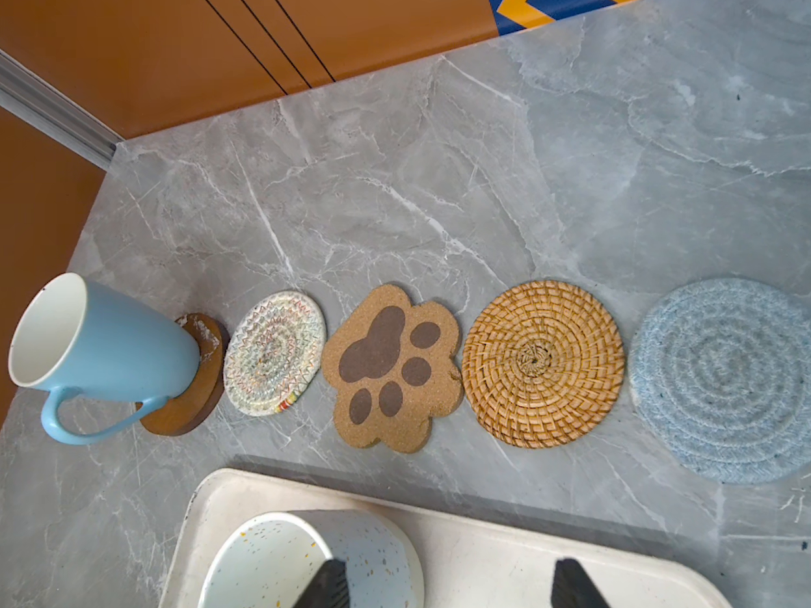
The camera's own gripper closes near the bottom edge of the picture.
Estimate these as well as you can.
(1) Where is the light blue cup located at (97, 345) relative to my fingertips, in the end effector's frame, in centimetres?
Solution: Left: 25.7 centimetres, down: 6.4 centimetres and forward: 22.0 centimetres.
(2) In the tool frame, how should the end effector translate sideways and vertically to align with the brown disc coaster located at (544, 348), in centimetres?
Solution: Right: 6.0 centimetres and down: 5.2 centimetres.
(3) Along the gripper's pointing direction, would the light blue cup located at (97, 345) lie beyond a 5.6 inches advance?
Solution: Yes.
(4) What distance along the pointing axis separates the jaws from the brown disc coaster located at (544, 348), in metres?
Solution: 0.192 metres.
